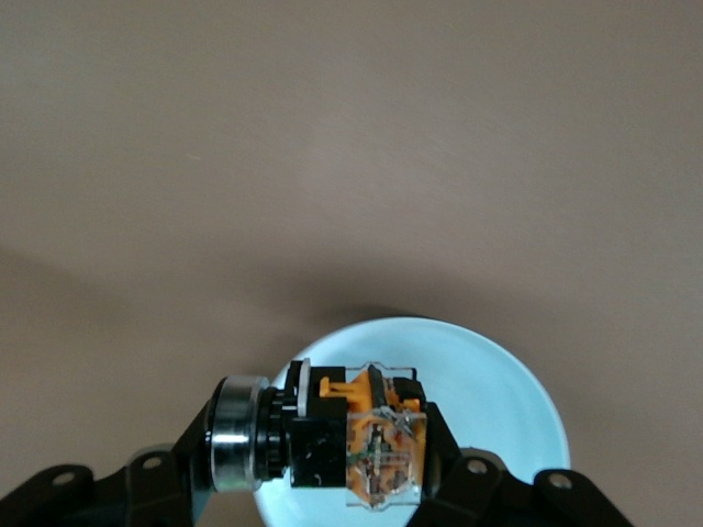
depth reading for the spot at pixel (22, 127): 258 millimetres
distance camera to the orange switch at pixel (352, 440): 125 millimetres
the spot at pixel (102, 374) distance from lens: 272 millimetres
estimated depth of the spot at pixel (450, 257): 249 millimetres
